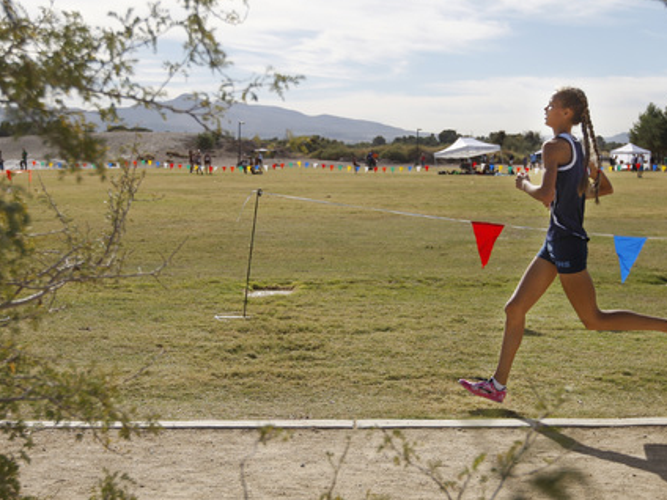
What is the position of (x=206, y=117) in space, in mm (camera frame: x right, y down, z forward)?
(-425, -445, 3029)

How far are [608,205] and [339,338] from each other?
26172 mm

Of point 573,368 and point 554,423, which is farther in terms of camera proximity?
point 573,368

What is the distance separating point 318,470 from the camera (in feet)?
16.4

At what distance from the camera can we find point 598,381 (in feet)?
23.9

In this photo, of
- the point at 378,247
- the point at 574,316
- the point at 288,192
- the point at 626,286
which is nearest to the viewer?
the point at 574,316

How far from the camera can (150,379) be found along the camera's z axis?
700 centimetres

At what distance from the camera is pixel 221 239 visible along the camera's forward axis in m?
19.1

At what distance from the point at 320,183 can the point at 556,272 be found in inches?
1675

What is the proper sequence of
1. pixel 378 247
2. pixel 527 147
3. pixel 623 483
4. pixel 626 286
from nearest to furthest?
1. pixel 623 483
2. pixel 626 286
3. pixel 378 247
4. pixel 527 147

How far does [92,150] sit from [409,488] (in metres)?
2.91

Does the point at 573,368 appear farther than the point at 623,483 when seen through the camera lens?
Yes

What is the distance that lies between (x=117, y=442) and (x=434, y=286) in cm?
813

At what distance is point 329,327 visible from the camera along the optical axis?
945cm

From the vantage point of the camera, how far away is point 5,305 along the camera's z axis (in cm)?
298

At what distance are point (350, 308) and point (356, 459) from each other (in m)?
5.58

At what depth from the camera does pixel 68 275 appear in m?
3.46

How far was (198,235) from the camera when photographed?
20093mm

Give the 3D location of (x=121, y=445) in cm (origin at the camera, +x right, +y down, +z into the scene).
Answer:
(-125, 115, 529)

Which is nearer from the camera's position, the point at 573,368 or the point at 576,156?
the point at 576,156

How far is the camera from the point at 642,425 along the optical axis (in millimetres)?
6017

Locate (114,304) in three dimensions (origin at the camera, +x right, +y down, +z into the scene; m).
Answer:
(-2.58, 0.64, 10.55)

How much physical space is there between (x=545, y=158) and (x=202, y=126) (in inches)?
147
